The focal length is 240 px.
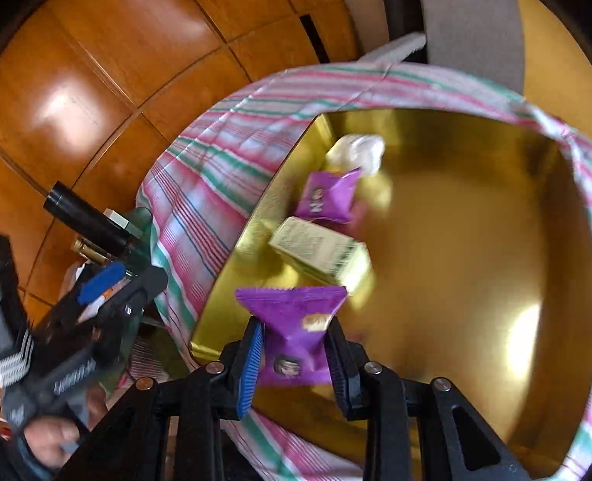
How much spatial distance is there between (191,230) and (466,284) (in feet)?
1.063

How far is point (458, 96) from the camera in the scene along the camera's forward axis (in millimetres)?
250

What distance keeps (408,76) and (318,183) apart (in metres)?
0.315

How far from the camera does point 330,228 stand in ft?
0.705

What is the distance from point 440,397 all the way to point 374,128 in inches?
9.89

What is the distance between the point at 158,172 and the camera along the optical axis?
52.2cm

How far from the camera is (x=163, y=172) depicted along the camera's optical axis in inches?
19.17

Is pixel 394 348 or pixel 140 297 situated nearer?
pixel 140 297

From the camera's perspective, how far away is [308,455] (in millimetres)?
117

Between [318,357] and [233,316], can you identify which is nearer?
[318,357]

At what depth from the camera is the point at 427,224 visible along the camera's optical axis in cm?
17.9

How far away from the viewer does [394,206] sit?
20.1cm

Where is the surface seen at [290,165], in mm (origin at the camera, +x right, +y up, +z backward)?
(-5, 72, -220)

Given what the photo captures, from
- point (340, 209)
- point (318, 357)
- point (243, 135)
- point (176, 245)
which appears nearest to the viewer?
point (318, 357)

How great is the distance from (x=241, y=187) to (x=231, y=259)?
16.9 centimetres

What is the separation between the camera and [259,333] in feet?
0.336

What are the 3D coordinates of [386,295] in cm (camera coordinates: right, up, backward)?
(6.8, -4.0, -16.4)

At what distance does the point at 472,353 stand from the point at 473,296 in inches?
1.66

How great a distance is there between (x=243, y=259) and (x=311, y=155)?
13.5 cm

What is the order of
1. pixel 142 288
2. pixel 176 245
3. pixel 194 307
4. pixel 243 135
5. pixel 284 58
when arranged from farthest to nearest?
pixel 284 58, pixel 243 135, pixel 176 245, pixel 194 307, pixel 142 288

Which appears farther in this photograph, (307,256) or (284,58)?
(284,58)

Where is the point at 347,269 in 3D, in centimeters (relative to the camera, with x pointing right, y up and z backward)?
(3.5, -1.9, -15.5)

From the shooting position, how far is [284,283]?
0.204m
